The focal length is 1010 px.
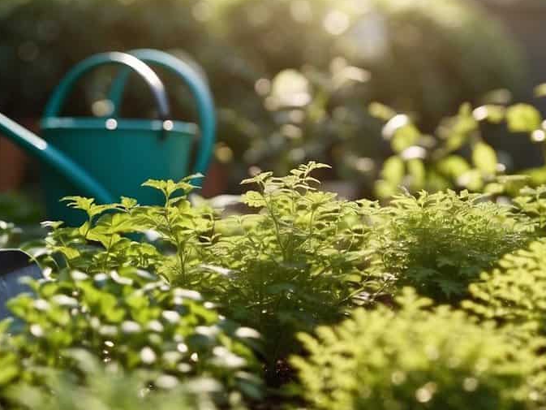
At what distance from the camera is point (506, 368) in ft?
5.90

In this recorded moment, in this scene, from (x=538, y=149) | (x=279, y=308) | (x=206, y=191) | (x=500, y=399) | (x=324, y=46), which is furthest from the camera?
(x=538, y=149)

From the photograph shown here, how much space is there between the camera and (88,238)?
2.42 meters

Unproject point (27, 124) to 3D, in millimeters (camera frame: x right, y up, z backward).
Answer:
(-1299, 426, -5386)

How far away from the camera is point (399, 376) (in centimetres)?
180

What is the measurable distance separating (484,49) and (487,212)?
5197 millimetres

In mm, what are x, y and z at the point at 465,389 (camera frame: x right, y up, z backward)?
(341, -327, -1796)

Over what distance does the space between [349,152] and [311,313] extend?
133 inches

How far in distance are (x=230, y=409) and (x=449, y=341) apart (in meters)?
0.59

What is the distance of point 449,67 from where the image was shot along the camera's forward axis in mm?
7574

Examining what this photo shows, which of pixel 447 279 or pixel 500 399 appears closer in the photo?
pixel 500 399

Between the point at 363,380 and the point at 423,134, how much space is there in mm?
5702

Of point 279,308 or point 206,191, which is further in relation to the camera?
point 206,191

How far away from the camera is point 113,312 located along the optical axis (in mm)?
1972

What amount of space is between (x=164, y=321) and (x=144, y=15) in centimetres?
401

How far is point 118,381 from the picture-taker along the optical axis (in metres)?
1.63

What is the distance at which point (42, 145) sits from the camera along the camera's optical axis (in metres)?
3.31

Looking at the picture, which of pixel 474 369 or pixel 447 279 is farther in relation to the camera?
pixel 447 279

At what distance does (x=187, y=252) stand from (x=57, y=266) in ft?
1.32

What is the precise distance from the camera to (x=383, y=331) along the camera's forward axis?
6.11 ft

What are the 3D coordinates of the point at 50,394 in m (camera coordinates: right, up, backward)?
(-0.44, -0.37, -2.01)

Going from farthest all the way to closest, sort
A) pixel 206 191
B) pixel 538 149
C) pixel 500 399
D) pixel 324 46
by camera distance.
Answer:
pixel 538 149, pixel 324 46, pixel 206 191, pixel 500 399

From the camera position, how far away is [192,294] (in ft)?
6.66
